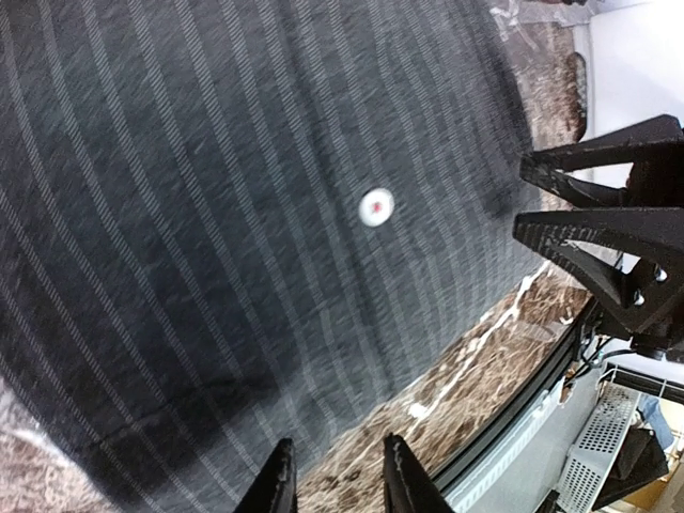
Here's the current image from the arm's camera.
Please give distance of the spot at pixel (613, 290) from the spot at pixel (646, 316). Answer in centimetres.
Approximately 2.0 cm
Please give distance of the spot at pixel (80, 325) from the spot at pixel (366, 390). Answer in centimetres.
Approximately 10.1 cm
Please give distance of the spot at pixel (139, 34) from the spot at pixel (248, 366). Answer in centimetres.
Approximately 9.7 cm
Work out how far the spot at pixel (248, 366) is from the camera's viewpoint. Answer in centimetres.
Approximately 10.6 cm
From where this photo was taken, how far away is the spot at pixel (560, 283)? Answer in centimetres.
Approximately 33.7 cm
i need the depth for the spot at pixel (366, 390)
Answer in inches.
Approximately 5.2 in
